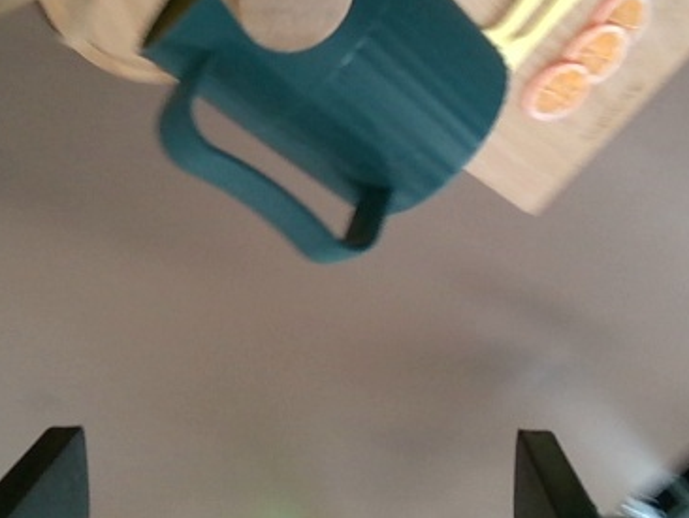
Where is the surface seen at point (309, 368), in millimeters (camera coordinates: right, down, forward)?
(-35, 107, 740)

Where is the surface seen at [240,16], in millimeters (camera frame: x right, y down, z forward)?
(-20, -46, 136)

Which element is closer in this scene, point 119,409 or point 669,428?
point 119,409

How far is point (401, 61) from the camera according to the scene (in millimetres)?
202

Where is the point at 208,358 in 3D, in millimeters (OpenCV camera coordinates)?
(-122, 88, 662)

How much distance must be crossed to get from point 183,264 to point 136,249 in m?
0.044

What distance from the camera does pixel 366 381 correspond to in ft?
2.624

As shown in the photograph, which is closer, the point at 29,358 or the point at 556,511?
the point at 556,511

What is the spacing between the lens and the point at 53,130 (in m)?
0.451

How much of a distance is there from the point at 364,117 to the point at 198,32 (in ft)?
0.171

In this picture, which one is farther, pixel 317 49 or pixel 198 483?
pixel 198 483

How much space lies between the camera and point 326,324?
70.3 cm

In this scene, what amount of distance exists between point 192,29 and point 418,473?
35.64 inches

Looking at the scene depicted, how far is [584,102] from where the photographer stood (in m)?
0.627

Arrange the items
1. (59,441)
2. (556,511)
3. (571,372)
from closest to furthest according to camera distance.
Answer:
1. (556,511)
2. (59,441)
3. (571,372)

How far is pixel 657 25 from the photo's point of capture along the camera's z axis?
60.2 cm

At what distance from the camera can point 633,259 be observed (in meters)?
0.884

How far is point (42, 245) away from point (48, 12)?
0.175 m

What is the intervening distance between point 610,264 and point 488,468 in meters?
0.396

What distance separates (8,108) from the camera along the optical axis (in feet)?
1.404

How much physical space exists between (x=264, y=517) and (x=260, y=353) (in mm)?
307

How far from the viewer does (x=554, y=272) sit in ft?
2.697

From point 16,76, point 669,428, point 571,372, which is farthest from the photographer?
point 669,428
